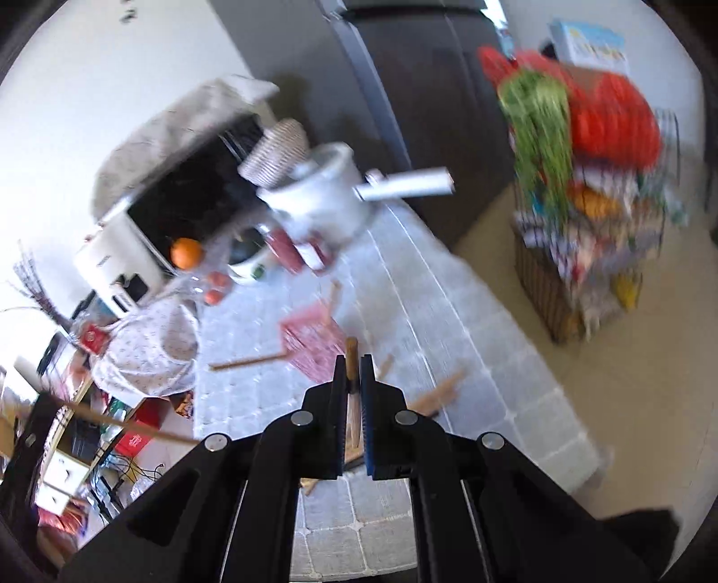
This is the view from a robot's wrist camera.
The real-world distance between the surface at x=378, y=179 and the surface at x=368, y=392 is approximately 53.9 cm.
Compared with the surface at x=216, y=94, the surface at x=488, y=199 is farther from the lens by 45.5 cm.
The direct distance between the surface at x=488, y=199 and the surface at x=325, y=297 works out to 83.5 cm.
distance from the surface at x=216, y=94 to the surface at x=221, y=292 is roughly 56.2 cm
